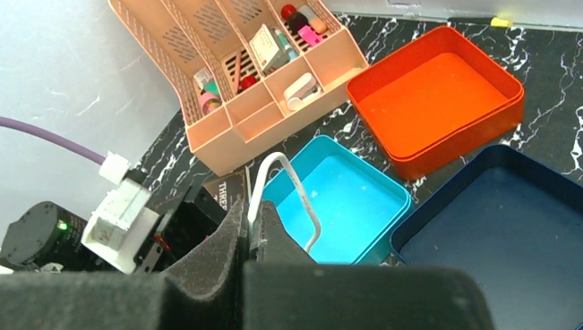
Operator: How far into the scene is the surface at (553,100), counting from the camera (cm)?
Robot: Estimated at 52.6 cm.
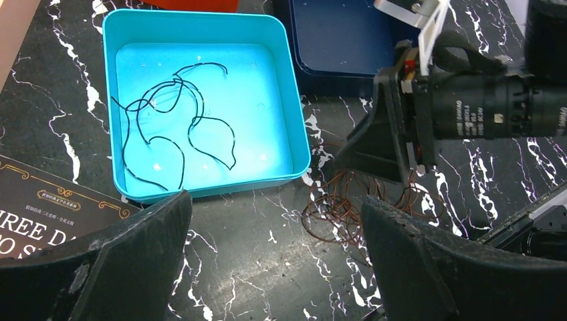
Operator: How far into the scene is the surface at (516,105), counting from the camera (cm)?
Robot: Estimated at 19.3 cm.
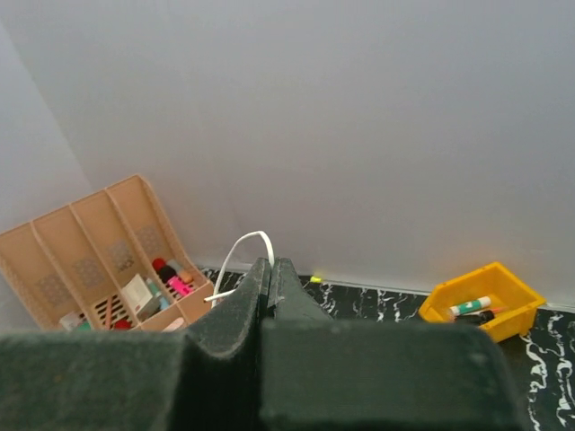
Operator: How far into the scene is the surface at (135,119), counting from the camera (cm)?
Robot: Estimated at 85.6 cm.
